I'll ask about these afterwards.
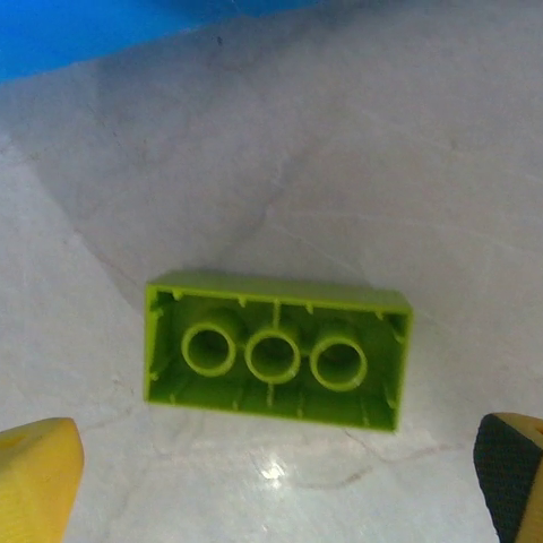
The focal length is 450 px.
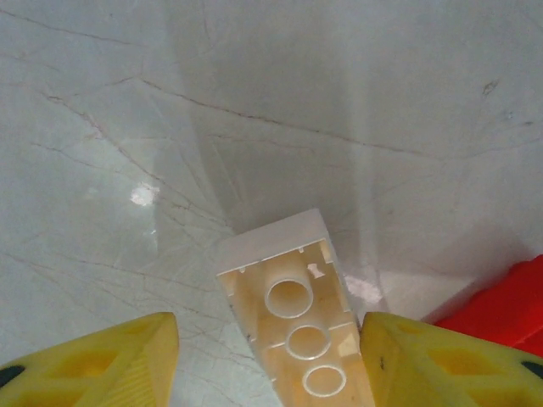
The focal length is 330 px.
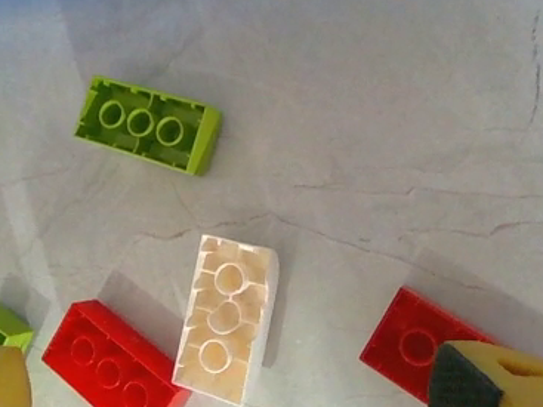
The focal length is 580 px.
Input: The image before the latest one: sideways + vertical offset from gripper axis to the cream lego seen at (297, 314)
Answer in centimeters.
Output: Translate 0.8 cm to the right and 0.6 cm up.
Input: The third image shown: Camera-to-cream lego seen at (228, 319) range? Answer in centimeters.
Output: The camera is 24.1 cm from the cream lego seen at (228, 319).
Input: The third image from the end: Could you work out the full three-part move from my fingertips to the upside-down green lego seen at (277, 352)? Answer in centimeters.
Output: 0.0 cm to the left, 0.4 cm up and 2.6 cm forward to get there.
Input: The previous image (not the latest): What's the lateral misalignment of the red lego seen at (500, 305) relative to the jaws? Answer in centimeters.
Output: Around 7.1 cm to the right.
